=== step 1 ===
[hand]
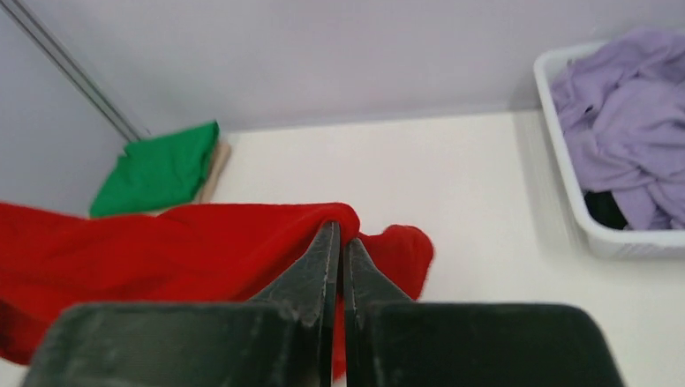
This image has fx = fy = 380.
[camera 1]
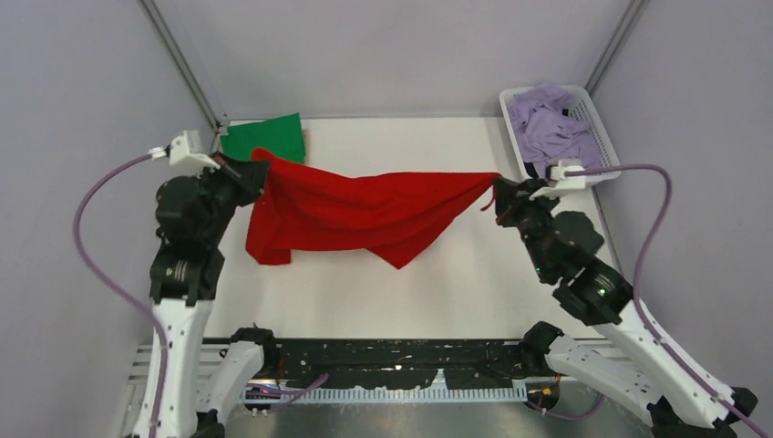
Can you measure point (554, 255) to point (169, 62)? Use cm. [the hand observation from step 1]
~78.0 centimeters
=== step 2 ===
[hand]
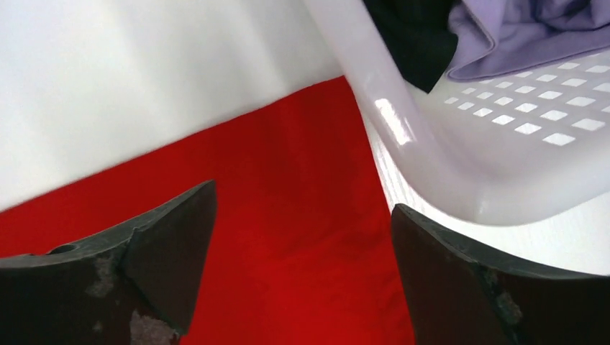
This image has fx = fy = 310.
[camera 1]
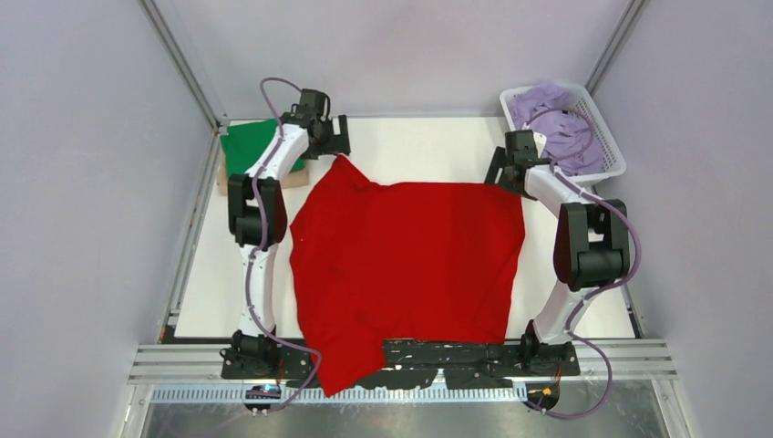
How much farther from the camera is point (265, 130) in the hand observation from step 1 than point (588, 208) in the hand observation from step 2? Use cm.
63.4 centimeters
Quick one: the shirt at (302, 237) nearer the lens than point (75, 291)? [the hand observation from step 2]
No
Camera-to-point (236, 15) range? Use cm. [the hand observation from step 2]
~18.9 centimeters
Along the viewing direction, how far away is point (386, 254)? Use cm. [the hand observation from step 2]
~21.6 centimeters
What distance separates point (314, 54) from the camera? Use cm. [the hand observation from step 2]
~19.2 centimeters
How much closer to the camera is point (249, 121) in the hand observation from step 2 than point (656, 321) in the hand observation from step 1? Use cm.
20.1 centimeters
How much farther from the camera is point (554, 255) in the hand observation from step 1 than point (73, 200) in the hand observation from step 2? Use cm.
26.9 centimeters
